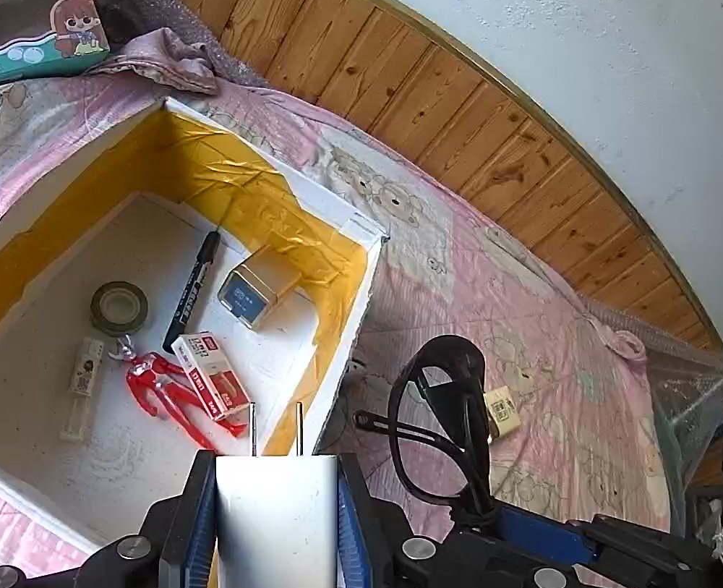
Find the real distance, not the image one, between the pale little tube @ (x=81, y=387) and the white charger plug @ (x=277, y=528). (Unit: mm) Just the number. 243
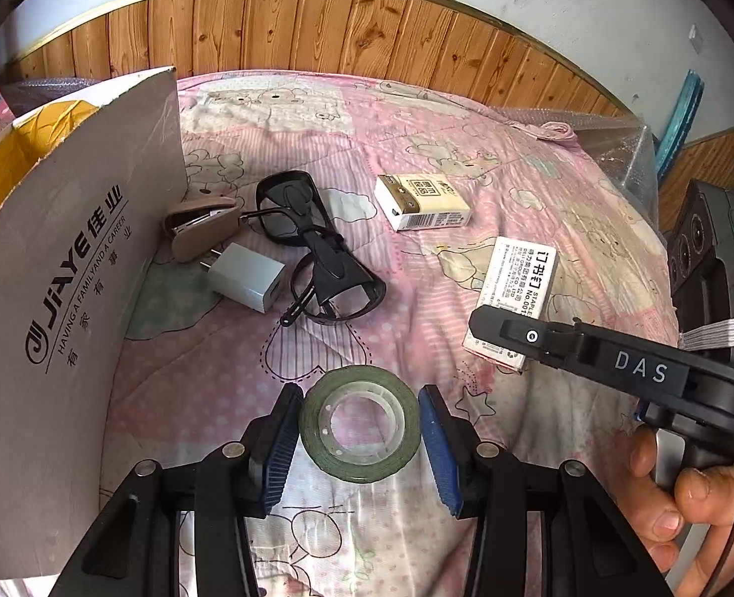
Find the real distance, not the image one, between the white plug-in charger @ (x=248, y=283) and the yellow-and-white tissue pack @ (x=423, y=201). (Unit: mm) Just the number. 156
